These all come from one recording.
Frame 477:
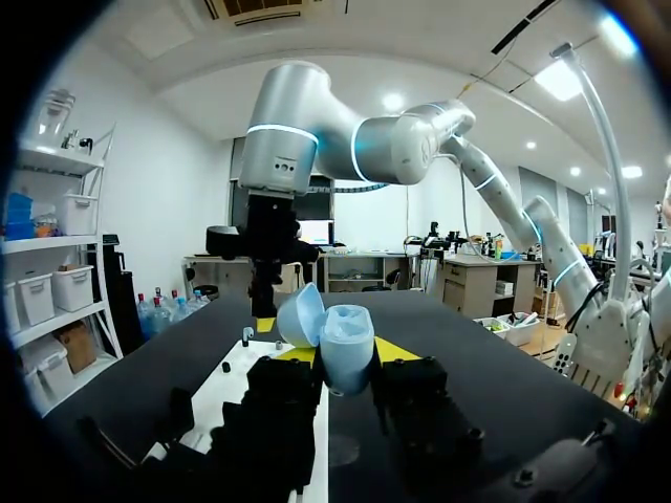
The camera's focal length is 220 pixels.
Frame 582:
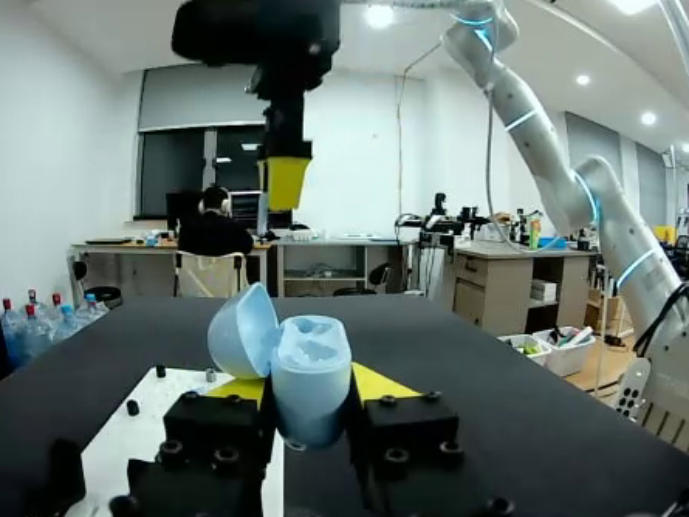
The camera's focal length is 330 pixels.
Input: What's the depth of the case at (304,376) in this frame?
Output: roughly 0.09 m
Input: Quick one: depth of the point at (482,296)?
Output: roughly 1.73 m
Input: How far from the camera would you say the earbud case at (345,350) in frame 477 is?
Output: roughly 0.09 m
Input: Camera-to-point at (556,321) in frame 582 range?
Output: roughly 1.79 m
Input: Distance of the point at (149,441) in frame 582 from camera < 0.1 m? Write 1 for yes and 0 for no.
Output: 0
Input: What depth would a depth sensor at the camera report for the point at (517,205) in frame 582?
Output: roughly 3.01 m
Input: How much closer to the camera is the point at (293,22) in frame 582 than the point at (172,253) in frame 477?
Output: 1.76 m
